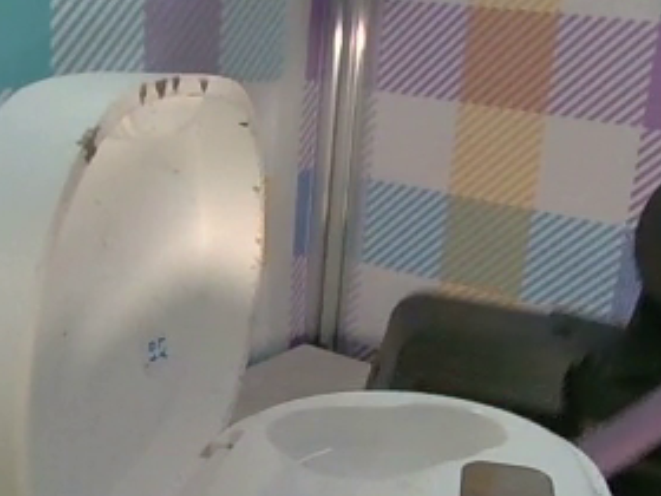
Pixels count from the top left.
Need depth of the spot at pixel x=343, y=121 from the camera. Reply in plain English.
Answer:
92.7 centimetres from the camera.
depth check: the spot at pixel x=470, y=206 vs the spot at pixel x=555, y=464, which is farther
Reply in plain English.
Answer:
The spot at pixel x=470, y=206 is further.
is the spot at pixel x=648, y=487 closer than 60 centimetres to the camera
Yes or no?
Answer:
yes
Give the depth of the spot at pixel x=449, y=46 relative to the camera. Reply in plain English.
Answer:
It's about 87.7 centimetres away.
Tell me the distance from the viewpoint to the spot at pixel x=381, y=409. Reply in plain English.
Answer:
It's about 9.4 centimetres away.
